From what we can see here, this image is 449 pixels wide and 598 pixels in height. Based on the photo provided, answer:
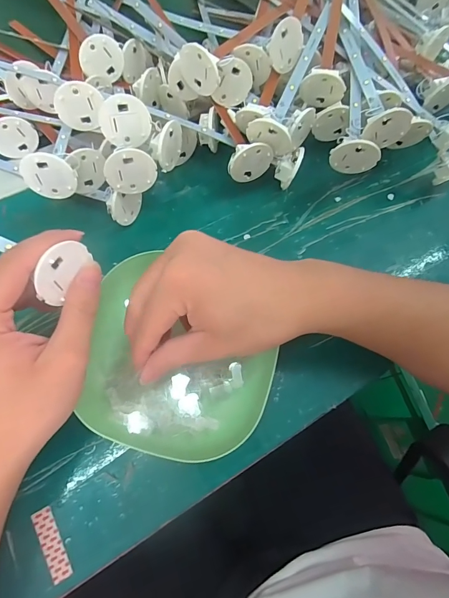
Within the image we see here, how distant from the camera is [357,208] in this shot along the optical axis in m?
0.338

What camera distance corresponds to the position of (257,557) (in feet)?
1.481

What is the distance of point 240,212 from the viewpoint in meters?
0.326

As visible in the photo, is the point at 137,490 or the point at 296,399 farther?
the point at 296,399

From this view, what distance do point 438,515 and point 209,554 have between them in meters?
0.534

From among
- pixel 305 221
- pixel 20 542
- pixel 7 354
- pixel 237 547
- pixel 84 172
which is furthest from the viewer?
pixel 237 547

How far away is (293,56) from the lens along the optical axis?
0.311 metres

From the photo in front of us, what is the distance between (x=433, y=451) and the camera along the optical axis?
432 mm

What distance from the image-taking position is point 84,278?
0.682 feet

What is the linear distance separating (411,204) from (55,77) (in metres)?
0.349

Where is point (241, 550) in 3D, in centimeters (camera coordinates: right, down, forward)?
(2.2, 32.5, 45.3)

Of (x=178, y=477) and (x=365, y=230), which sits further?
(x=365, y=230)

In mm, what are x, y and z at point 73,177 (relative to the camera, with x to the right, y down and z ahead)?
(-115, -93, 266)

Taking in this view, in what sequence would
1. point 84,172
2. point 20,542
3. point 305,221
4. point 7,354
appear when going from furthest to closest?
point 305,221, point 84,172, point 20,542, point 7,354

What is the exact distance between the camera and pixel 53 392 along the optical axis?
18.5 centimetres

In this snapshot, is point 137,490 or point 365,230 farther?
point 365,230

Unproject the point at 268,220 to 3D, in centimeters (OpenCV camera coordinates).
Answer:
(4.1, -7.3, 32.6)

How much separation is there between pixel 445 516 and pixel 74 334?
0.828 meters

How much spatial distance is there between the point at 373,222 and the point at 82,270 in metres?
0.266

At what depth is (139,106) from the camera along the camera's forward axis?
10.55 inches

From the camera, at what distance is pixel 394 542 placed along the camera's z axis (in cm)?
41.0

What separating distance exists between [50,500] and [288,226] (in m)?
0.285

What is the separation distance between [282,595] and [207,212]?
0.385 m
